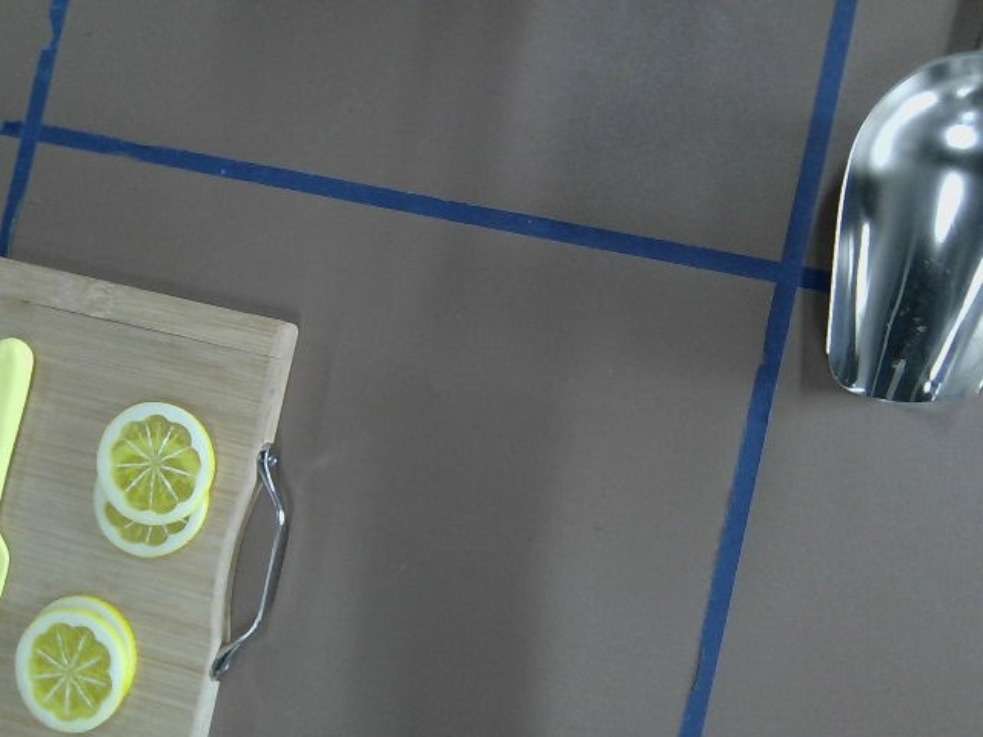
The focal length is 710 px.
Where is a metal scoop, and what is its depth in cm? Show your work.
Position in the image: (906, 303)
Endpoints: (904, 80), (904, 401)
Apparent size = 401 - 80 = 321 px
Actual size ~ 13.8 cm
Distance from the camera = focal length * actual size / apparent size = 710 * 13.8 / 321 = 30.5 cm
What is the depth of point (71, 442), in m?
0.356
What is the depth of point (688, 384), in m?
0.342
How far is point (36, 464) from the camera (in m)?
0.358
